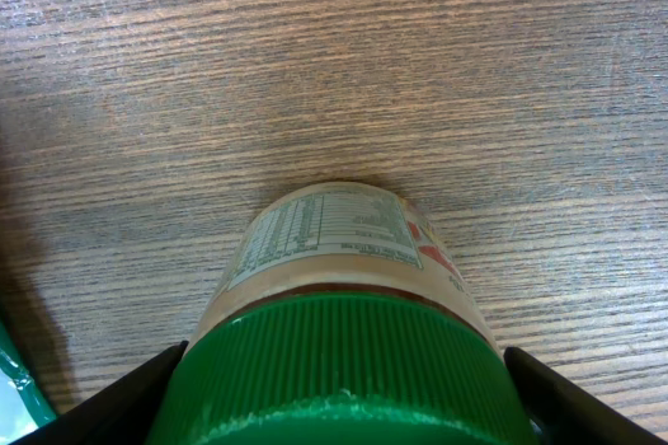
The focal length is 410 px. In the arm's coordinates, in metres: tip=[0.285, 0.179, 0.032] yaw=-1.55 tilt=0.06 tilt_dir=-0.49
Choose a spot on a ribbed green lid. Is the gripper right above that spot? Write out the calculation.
Ribbed green lid: pixel (344, 369)
Spot straight below the gripper: (342, 272)
Error right in the image ≈ 0.000 m
Error up in the image ≈ 0.028 m, after correcting for the viewing angle (in raw pixels, the point is below the landing spot)
Image right, in the arm's axes = (cos(yaw), sin(yaw)) = (cos(-1.55), sin(-1.55)) = (0.021, -1.000)
Image up, in the arm's axes = (-sin(yaw), cos(yaw)) = (1.000, 0.021)
Move = error right × image right + error up × image up = 0.000 × (0.021, -1.000) + 0.028 × (1.000, 0.021) = (0.028, 0.001) m
Target = tip + move = (0.285, 0.179) + (0.028, 0.001) = (0.313, 0.180) m
Distance to move = √(0.028² + 0.001²) = 0.028 m
Lined up (within 0.02 m)? 0.028 ≥ 0.02, so no
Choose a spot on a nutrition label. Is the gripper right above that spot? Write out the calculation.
Nutrition label: pixel (325, 235)
Spot straight below the gripper: (342, 272)
Error right in the image ≈ -0.003 m
Error up in the image ≈ 0.032 m
Image right, in the arm's axes = (cos(yaw), sin(yaw)) = (cos(-1.55), sin(-1.55)) = (0.021, -1.000)
Image up, in the arm's axes = (-sin(yaw), cos(yaw)) = (1.000, 0.021)
Move = error right × image right + error up × image up = -0.003 × (0.021, -1.000) + 0.032 × (1.000, 0.021) = (0.032, 0.004) m
Target = tip + move = (0.285, 0.179) + (0.032, 0.004) = (0.317, 0.183) m
Distance to move = √(0.032² + 0.004²) = 0.032 m
Lined up (within 0.02 m)? 0.032 ≥ 0.02, so no
